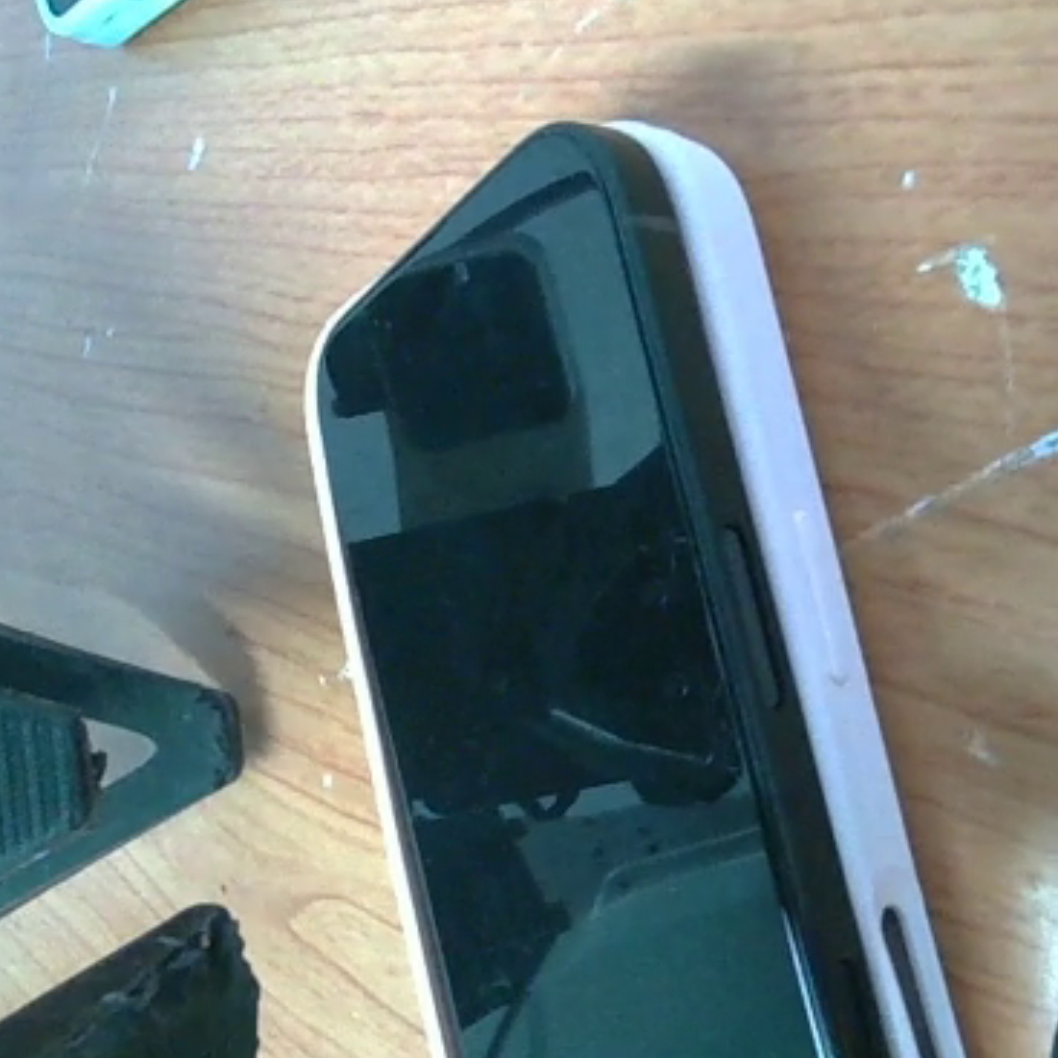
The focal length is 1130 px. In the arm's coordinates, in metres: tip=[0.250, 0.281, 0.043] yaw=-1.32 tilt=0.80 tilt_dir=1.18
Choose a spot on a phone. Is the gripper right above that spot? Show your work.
Phone: at (690, 1019)
Spot straight below the gripper: (749, 925)
Gap right in the picture ≈ -0.009 m
Gap up in the picture ≈ -0.012 m
Picture right, in the arm's axes = (cos(yaw), sin(yaw)) = (cos(-1.32), sin(-1.32)) = (0.248, -0.969)
Picture up, in the arm's axes = (-sin(yaw), cos(yaw)) = (0.969, 0.248)
Move = gap right · picture right + gap up · picture up = -0.009 · (0.248, -0.969) + (-0.012) · (0.969, 0.248) = (-0.014, 0.006) m
New position = tip + move = (0.250, 0.281) + (-0.014, 0.006) = (0.236, 0.287) m
Distance to move = √((-0.014)² + 0.006²) = 0.015 m
Lined up (within 0.02 m)? 0.015 < 0.02, so yes
